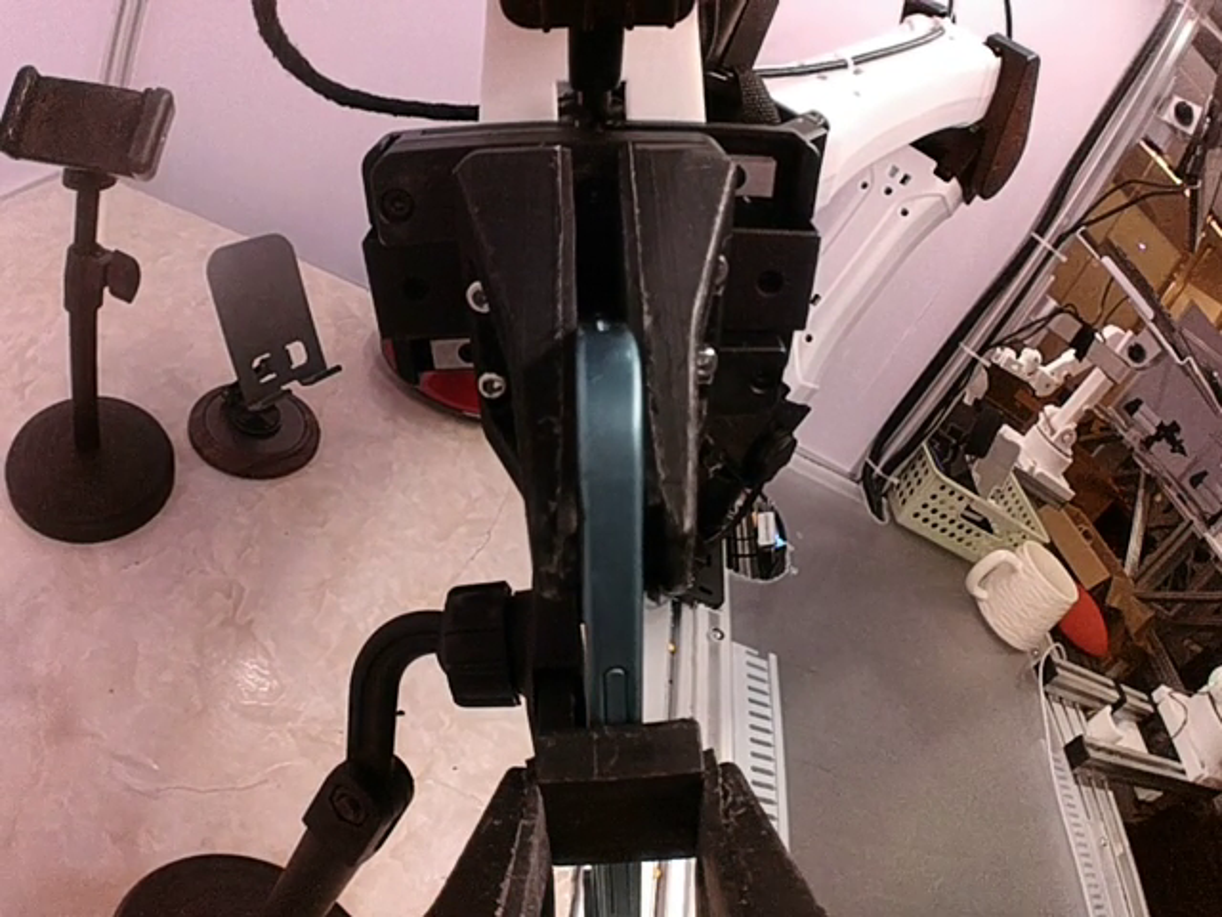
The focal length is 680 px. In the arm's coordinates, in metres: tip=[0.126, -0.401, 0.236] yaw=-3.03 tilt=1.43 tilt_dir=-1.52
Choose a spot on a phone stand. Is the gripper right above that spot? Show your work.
Phone stand: pixel (382, 719)
Going straight down, the gripper lands at: (621, 793)
Gap right in the image ≈ -0.035 m
Gap up in the image ≈ 0.028 m
Image right, in the arm's axes = (cos(yaw), sin(yaw)) = (cos(-3.03), sin(-3.03)) = (-0.994, -0.111)
Image up, in the arm's axes = (-sin(yaw), cos(yaw)) = (0.111, -0.994)
Move = gap right × image right + gap up × image up = -0.035 × (-0.994, -0.111) + 0.028 × (0.111, -0.994) = (0.038, -0.024) m
Goal = tip + move = (0.126, -0.401) + (0.038, -0.024) = (0.164, -0.425) m
Length of the move = √(0.038² + (-0.024)²) = 0.045 m
Lined up (within 0.02 m)? 0.045 ≥ 0.02, so no
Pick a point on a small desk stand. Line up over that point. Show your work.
Small desk stand: pixel (260, 325)
Going straight down, the gripper lands at: (621, 793)
Gap right in the image ≈ -0.171 m
Gap up in the image ≈ 0.294 m
Image right, in the arm's axes = (cos(yaw), sin(yaw)) = (cos(-3.03), sin(-3.03)) = (-0.994, -0.111)
Image up, in the arm's axes = (-sin(yaw), cos(yaw)) = (0.111, -0.994)
Move = gap right × image right + gap up × image up = -0.171 × (-0.994, -0.111) + 0.294 × (0.111, -0.994) = (0.203, -0.273) m
Goal = tip + move = (0.126, -0.401) + (0.203, -0.273) = (0.329, -0.674) m
Length of the move = √(0.203² + (-0.273)²) = 0.340 m
Lined up to begin with (within 0.02 m)? 0.340 ≥ 0.02, so no
